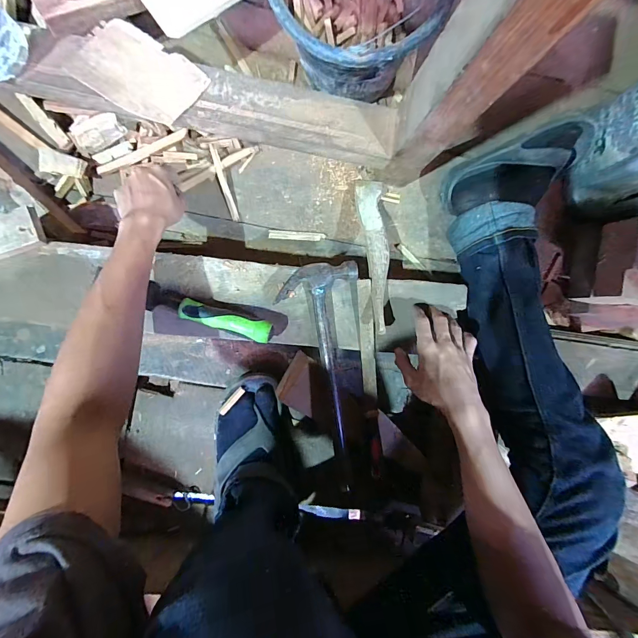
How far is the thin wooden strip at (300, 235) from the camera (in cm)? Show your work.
Edges: (268, 234), (326, 238)
Actual size ≈ 10.3 cm
Apparent size = sqrt((326 - 268)^2 + (238 - 234)^2) = 58 px
Focal length ≈ 340 px
Depth = focal length * actual size / apparent size = 340 * 10.3 / 58 = 60.4 cm
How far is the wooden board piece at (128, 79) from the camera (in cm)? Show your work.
Edges: (77, 37), (191, 107)
Actual size ≈ 18.2 cm
Apparent size = sqrt((191 - 77)^2 + (107 - 37)^2) = 134 px
Depth = focal length * actual size / apparent size = 340 * 18.2 / 134 = 46.2 cm
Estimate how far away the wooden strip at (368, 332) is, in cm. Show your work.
Edges: (365, 281), (369, 395)
Actual size ≈ 17.2 cm
Apparent size = sqrt((369 - 365)^2 + (395 - 281)^2) = 114 px
Depth = focal length * actual size / apparent size = 340 * 17.2 / 114 = 51.3 cm
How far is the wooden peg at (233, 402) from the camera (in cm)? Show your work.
Edges: (243, 387), (219, 415)
Actual size ≈ 6.2 cm
Apparent size = sqrt((243 - 219)^2 + (415 - 387)^2) = 37 px
Depth = focal length * actual size / apparent size = 340 * 6.2 / 37 = 57.0 cm
